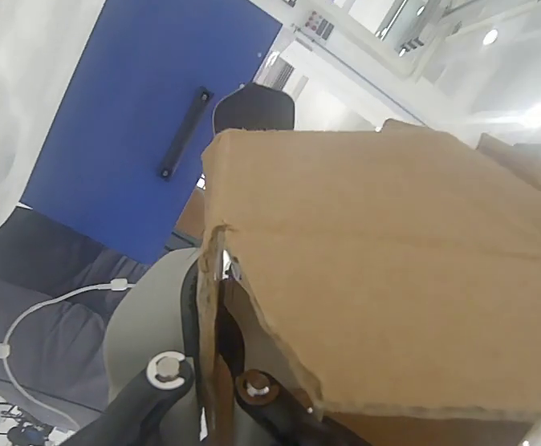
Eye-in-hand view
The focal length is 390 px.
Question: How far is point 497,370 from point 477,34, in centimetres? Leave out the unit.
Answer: 721.4

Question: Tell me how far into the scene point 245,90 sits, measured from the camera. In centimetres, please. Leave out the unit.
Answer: 28.2

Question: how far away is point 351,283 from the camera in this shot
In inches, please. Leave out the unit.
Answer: 3.4

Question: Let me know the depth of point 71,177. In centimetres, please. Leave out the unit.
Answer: 54.4

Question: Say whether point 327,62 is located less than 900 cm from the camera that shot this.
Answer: Yes

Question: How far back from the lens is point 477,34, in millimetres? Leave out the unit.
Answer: 6133

